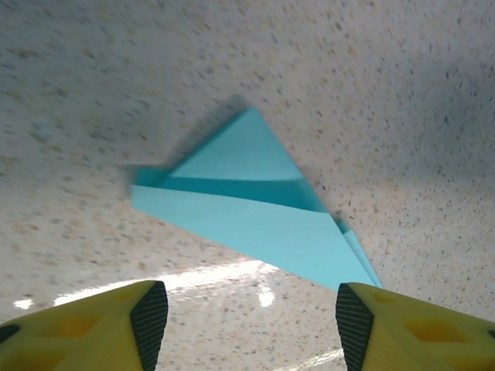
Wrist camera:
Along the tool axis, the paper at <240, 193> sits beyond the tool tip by 8.2 cm.
